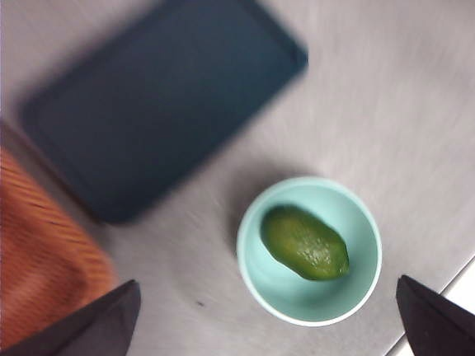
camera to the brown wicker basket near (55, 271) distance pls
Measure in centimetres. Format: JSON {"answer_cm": 33.9}
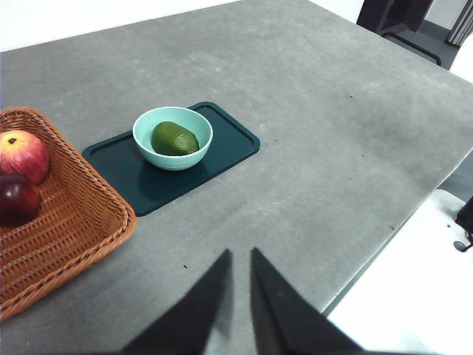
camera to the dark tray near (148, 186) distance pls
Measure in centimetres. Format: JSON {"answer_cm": 50.8}
